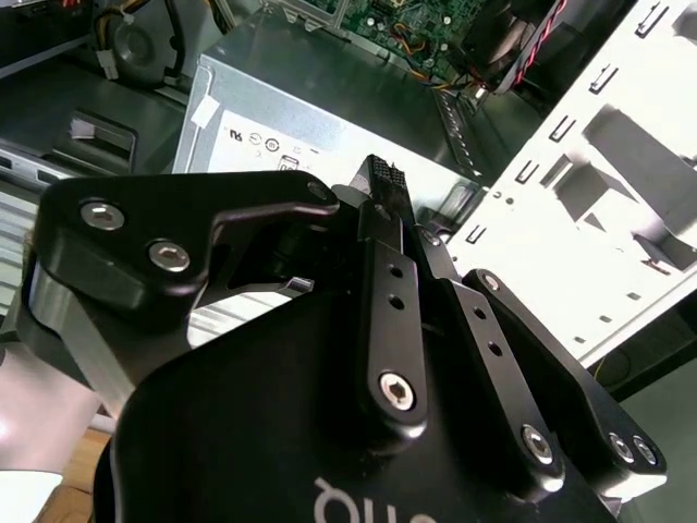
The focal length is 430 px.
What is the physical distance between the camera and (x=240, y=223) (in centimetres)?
9.5

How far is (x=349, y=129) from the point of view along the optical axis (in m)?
0.196

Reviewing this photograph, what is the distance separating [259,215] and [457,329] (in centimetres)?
5.2

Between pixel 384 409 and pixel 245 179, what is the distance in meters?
0.066

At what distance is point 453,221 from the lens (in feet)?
0.717

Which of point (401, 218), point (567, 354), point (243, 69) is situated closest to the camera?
point (567, 354)

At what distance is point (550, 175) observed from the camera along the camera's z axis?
33.2 cm

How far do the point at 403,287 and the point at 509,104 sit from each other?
0.633 feet

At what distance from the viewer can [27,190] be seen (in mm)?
214

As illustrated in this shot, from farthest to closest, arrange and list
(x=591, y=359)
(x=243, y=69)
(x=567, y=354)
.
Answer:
1. (x=591, y=359)
2. (x=243, y=69)
3. (x=567, y=354)

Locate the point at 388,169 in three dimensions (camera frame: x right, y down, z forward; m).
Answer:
(0.016, -0.034, 0.163)

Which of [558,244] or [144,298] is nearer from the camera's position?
[144,298]

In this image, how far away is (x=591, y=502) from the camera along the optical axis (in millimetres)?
80

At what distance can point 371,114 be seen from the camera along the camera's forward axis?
0.705ft

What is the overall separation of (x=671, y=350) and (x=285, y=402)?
2088 millimetres

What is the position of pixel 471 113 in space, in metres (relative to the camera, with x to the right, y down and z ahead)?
(0.085, -0.100, 0.293)

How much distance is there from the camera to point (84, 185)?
7.8 centimetres

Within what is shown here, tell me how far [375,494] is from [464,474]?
18 mm

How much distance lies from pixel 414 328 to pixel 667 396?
83.74 inches

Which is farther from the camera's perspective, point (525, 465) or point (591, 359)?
point (591, 359)

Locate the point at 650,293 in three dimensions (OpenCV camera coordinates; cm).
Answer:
(32.5, 3.6, 45.6)

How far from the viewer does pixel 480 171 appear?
221 mm

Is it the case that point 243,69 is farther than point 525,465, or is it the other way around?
point 243,69
